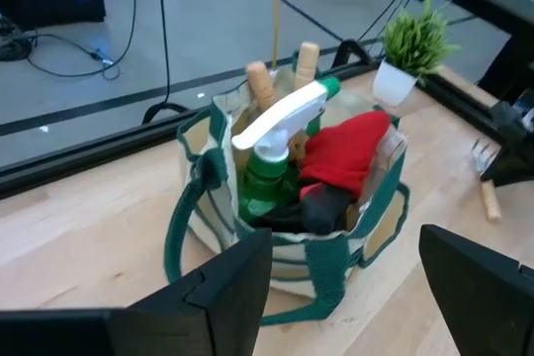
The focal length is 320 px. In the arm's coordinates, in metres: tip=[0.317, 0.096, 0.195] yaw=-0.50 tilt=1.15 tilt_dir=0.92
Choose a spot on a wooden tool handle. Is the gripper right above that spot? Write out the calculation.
Wooden tool handle: pixel (310, 49)
Where the gripper would land: (294, 308)
Gap right in the picture ~ -0.005 m (measured in the arm's xy plane; from this camera angle, the point appears right of the landing spot)
Gap up in the picture ~ 0.208 m
Picture right, in the arm's axes = (cos(yaw), sin(yaw)) = (cos(-0.50), sin(-0.50)) = (0.878, -0.479)
Picture up, in the arm's axes = (-sin(yaw), cos(yaw)) = (0.479, 0.878)
Move = gap right * picture right + gap up * picture up = -0.005 * (0.878, -0.479) + 0.208 * (0.479, 0.878) = (0.095, 0.185) m
New position = tip + move = (0.317, 0.096) + (0.095, 0.185) = (0.412, 0.281) m
Length of the move = sqrt(0.095**2 + 0.185**2) = 0.208 m
Lined up (within 0.02 m)? 0.208 >= 0.02, so no
